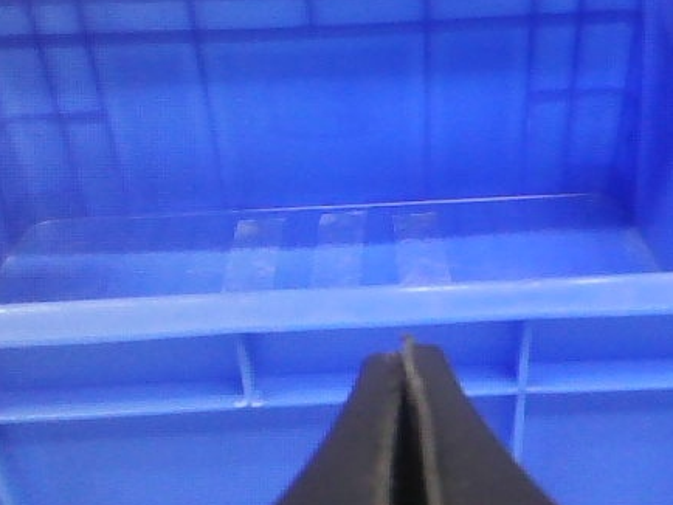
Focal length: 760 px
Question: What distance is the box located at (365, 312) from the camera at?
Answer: The box located at (365, 312) has a depth from the camera of 0.170 m.

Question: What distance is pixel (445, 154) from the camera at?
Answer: Pixel (445, 154) has a depth from the camera of 0.464 m.

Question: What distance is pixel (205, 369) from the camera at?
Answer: Pixel (205, 369) has a depth from the camera of 0.186 m.

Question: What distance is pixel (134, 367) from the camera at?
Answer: Pixel (134, 367) has a depth from the camera of 0.186 m.

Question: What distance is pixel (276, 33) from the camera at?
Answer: Pixel (276, 33) has a depth from the camera of 0.427 m.

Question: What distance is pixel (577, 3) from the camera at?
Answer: Pixel (577, 3) has a depth from the camera of 0.409 m.

